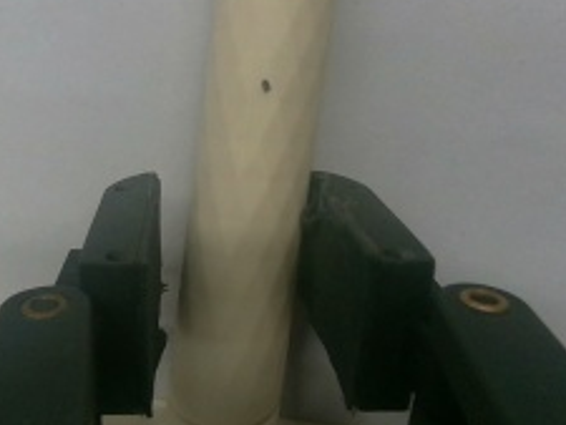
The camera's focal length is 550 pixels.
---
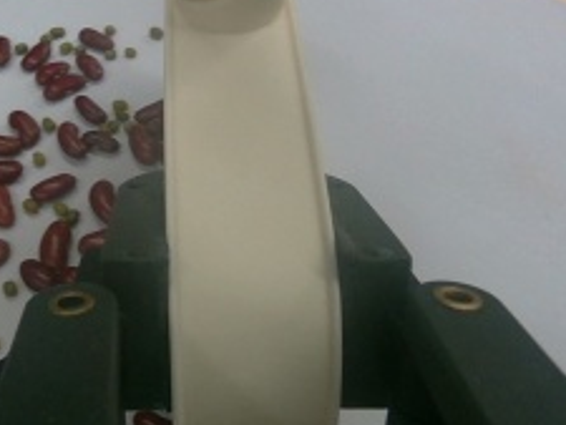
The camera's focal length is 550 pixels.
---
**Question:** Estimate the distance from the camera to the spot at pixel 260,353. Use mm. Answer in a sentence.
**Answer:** I'd say 77 millimetres.

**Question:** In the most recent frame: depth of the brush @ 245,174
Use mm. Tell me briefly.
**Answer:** 87 millimetres, roughly.

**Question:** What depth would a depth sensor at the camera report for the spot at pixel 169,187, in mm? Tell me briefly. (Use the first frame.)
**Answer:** Maybe 112 millimetres.

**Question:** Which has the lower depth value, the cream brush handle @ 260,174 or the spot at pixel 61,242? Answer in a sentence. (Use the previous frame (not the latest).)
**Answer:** It looks like the cream brush handle @ 260,174 is nearer.

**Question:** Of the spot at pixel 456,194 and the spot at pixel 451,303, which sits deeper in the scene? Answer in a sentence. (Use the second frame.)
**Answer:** The spot at pixel 456,194 is further away.

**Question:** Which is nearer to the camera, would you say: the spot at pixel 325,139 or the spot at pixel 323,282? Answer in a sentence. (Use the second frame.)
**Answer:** The spot at pixel 323,282 is closer.

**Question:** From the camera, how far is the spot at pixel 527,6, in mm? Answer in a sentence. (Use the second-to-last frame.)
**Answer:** The camera is 118 millimetres from the spot at pixel 527,6.

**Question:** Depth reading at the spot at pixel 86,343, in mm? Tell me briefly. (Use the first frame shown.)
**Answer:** Looks like 60 millimetres.

